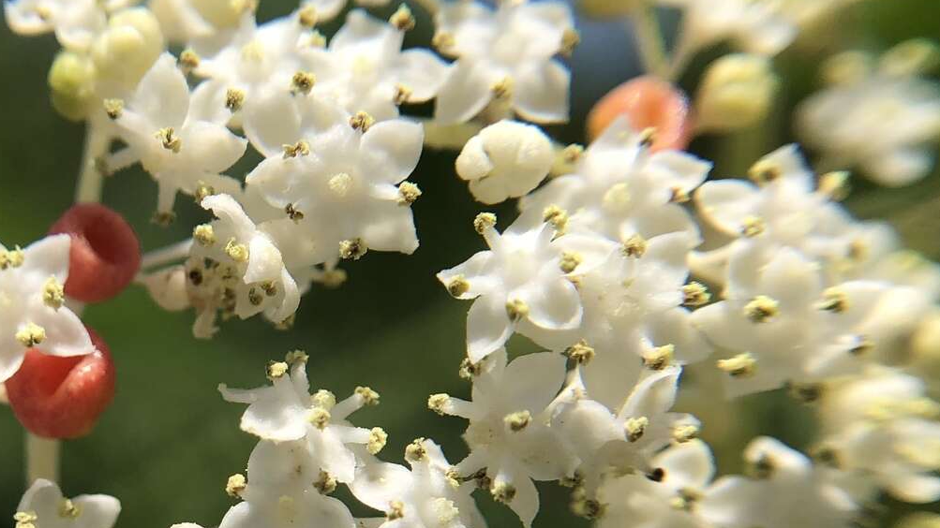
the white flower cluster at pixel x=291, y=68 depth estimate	1.7 inches
